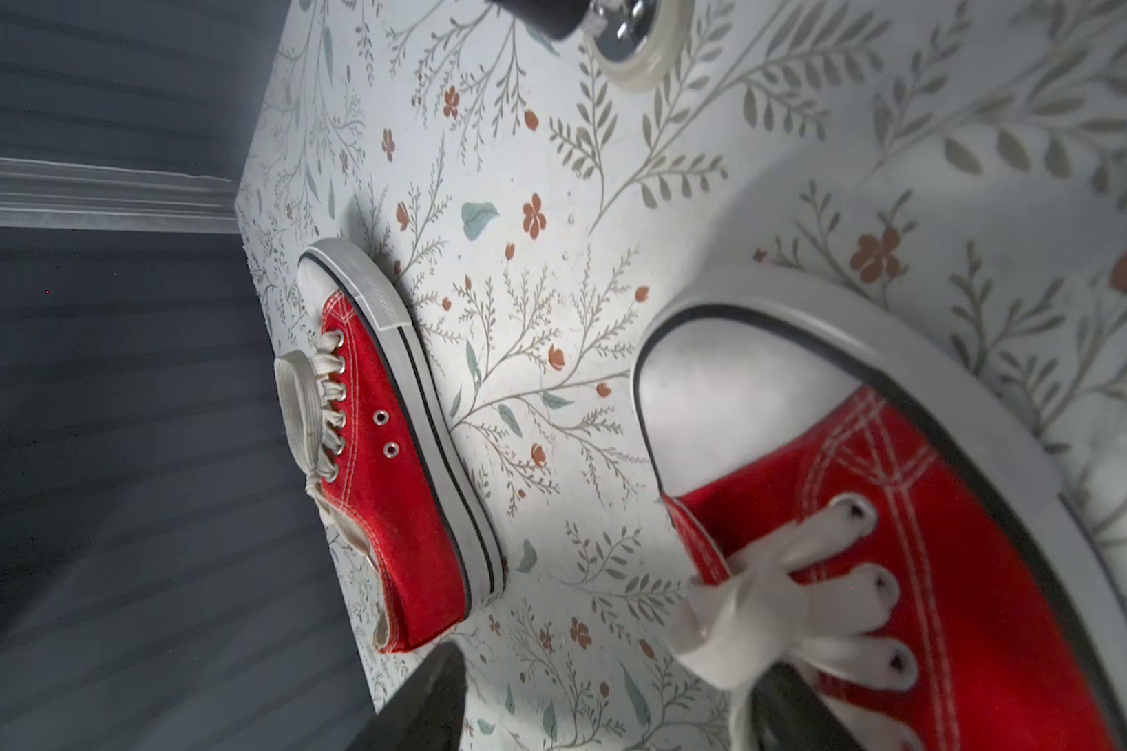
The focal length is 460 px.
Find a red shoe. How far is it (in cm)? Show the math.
Pixel: (365, 422)
Opposite edges: (302, 256), (445, 629)
Apparent size = sqrt((445 - 302)^2 + (629 - 256)^2) = 399 px
True size ≈ 23.4 cm
Distance = focal length * true size / apparent size = 460 * 23.4 / 399 = 27.0 cm
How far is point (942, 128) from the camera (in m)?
0.110
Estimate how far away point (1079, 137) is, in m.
0.096
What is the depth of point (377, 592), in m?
0.469
